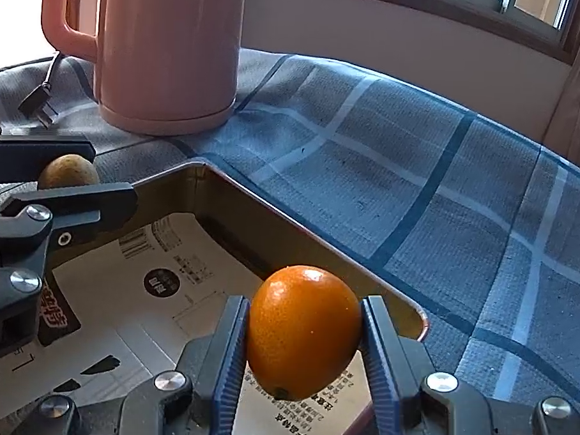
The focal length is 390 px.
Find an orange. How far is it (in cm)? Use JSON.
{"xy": [305, 317], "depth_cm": 10.0}
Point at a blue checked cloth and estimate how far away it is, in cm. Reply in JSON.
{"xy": [547, 288], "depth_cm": 23.7}
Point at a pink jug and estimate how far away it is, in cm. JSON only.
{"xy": [163, 52], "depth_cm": 29.0}
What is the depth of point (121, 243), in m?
0.196
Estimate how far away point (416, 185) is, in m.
0.304
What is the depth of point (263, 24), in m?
1.041
